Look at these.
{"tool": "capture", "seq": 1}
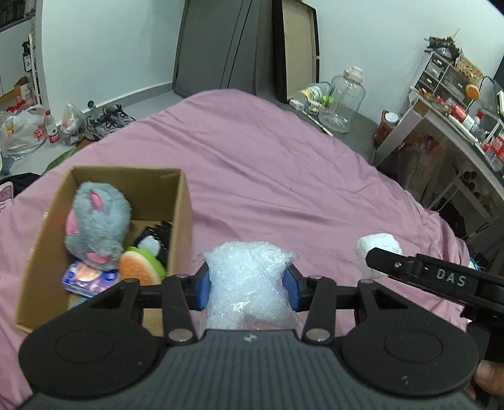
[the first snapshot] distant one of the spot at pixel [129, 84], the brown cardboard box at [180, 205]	the spot at pixel [129, 84]
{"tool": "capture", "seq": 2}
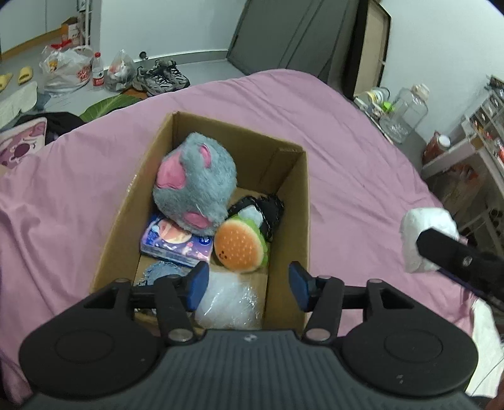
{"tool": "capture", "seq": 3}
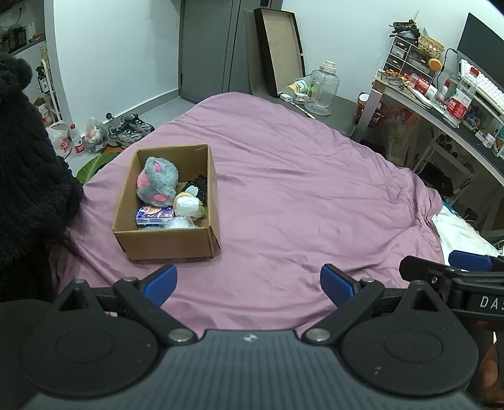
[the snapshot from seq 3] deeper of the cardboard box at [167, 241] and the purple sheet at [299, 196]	the purple sheet
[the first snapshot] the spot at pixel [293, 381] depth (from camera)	43 millimetres
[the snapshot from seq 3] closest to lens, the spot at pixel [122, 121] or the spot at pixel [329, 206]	the spot at pixel [329, 206]
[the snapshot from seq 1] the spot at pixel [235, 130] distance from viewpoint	469 millimetres
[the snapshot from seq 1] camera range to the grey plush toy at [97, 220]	201 millimetres
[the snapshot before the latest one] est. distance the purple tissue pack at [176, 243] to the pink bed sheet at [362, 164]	378 millimetres
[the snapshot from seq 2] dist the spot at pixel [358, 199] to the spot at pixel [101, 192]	372 millimetres
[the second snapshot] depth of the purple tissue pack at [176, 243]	210 millimetres
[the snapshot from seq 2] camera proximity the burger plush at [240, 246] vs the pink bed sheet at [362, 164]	the burger plush
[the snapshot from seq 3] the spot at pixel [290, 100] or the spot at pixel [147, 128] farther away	the spot at pixel [147, 128]
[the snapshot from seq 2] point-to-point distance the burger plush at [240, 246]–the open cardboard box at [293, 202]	67 millimetres
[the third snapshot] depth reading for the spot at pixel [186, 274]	349 millimetres
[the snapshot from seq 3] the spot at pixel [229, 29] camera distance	1088 millimetres
